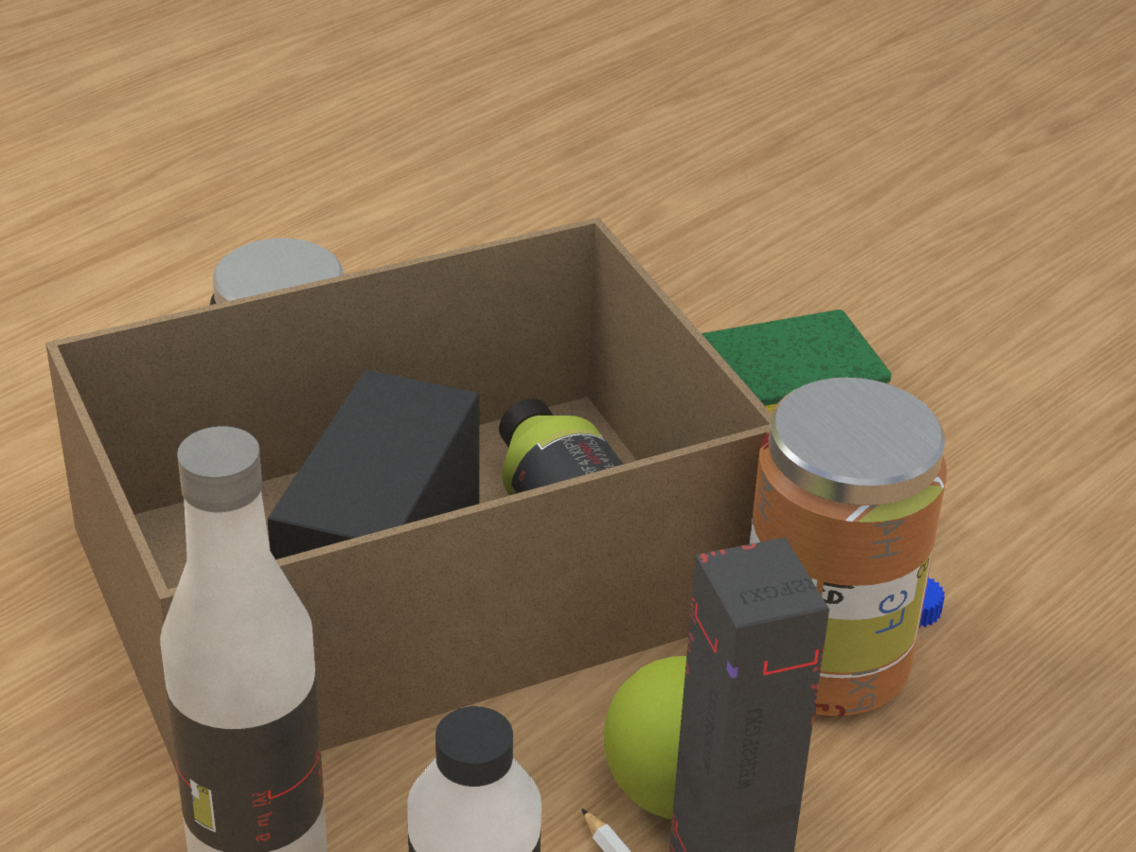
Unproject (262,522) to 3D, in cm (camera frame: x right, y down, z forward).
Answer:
(-11.6, 3.6, 76.9)

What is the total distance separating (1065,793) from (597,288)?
1.206 ft

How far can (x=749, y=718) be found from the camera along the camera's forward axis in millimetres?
786

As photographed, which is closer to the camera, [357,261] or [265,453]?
[265,453]

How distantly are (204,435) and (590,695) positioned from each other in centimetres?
29.4

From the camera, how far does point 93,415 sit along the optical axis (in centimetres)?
102.2

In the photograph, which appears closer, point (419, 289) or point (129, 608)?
point (129, 608)

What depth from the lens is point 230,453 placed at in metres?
0.75

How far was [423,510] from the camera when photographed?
38.03 inches

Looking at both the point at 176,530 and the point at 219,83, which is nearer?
the point at 176,530

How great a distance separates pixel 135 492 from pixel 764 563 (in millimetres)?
414

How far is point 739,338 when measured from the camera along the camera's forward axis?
1155mm

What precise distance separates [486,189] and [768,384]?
0.31 meters

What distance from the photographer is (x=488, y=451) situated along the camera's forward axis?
3.677ft

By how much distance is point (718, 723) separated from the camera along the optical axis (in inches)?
31.17

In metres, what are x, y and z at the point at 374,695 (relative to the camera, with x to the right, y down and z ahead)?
(-0.090, 0.125, 0.939)

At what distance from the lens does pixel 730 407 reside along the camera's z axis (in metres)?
0.99
